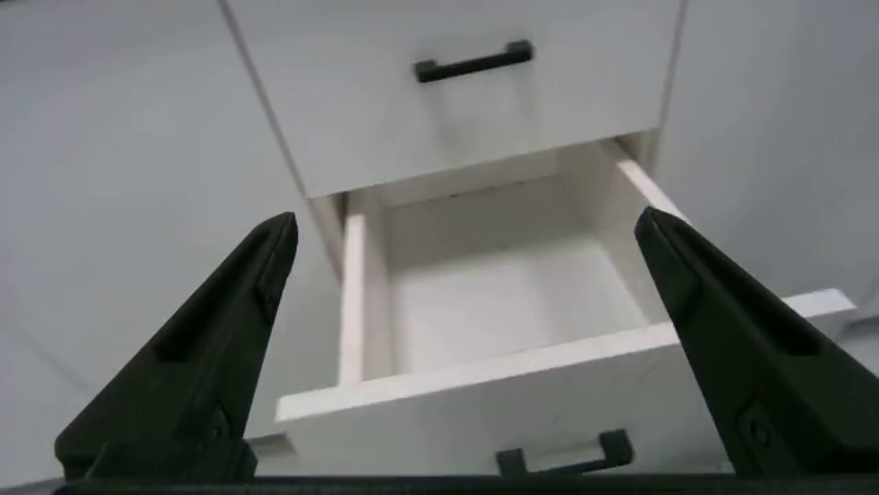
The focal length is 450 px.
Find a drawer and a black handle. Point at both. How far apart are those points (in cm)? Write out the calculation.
Drawer: at (377, 128), depth ≈ 42.9 cm
Black handle: at (517, 54), depth ≈ 38.8 cm
Difference across the image ≈ 13.6 cm
Depth difference = 42.9 - 38.8 = 4.1 cm
Distance = sqrt(difference across the image^2 + depth difference^2) = sqrt(13.6^2 + 4.1^2) = 14.2 cm
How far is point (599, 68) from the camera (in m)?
0.420
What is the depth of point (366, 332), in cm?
39.8
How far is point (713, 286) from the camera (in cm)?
9.6
